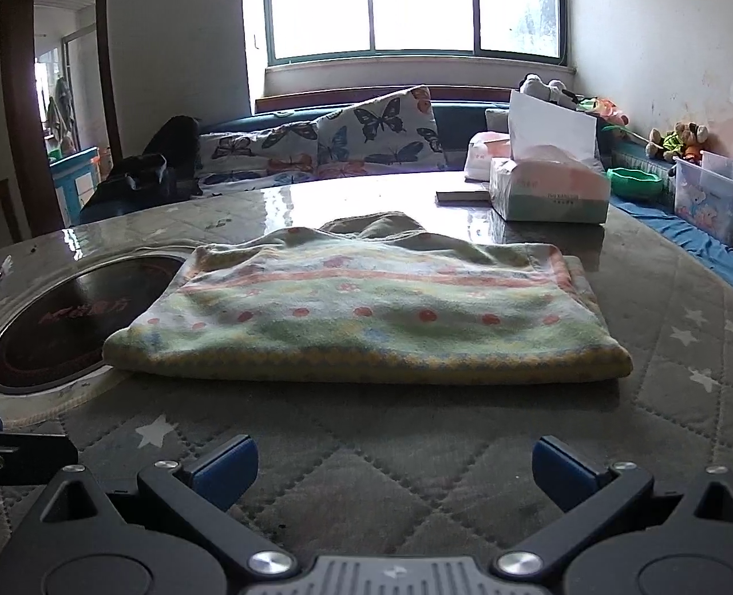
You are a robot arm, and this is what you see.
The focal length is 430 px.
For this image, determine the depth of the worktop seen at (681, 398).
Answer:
roughly 18.7cm
